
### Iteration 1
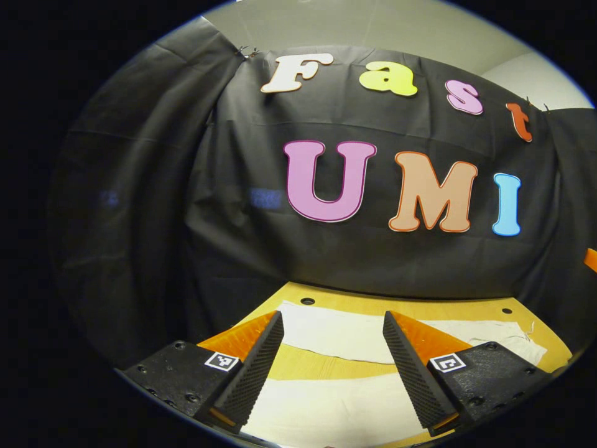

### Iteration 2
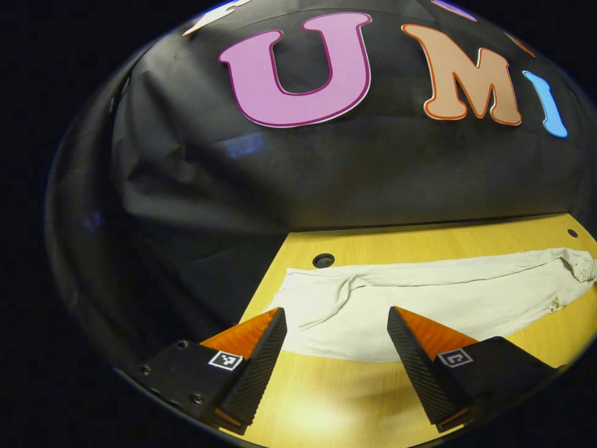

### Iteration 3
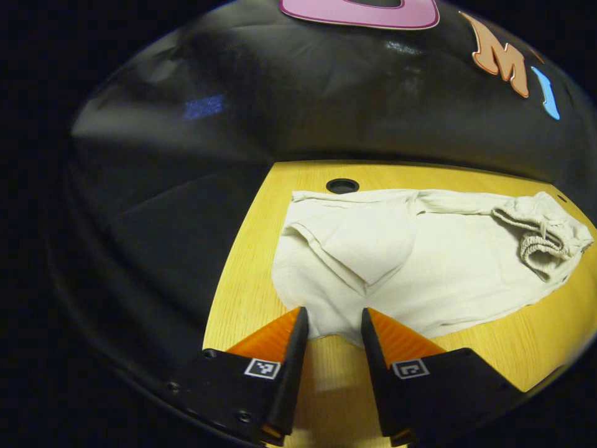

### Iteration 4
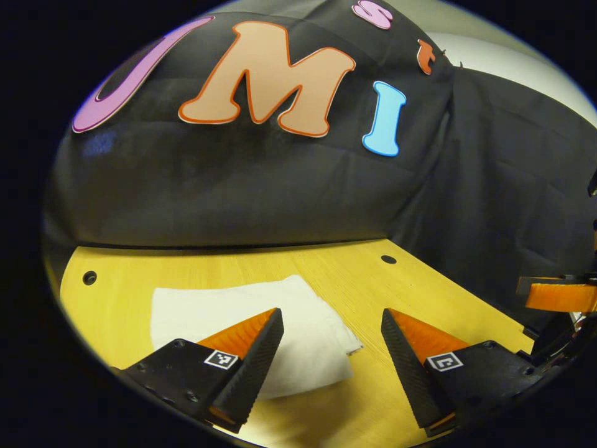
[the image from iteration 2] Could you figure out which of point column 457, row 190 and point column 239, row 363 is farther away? Point column 457, row 190
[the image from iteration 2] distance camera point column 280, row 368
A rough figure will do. About 10 inches
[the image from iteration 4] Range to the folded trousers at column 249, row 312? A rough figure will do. About 12 inches
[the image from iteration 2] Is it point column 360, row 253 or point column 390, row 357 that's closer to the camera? Point column 390, row 357
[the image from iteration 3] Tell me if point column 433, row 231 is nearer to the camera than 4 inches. No
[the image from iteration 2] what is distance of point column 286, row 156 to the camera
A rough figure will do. About 16 inches
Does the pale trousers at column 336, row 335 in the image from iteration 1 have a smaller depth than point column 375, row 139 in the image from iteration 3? No
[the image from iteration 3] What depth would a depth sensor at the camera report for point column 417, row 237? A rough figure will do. About 8 inches
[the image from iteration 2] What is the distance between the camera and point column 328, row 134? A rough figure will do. About 14 inches
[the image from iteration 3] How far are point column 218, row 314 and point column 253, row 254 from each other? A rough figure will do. About 4 inches
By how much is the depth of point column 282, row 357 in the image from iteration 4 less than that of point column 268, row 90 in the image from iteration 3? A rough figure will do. 2 inches
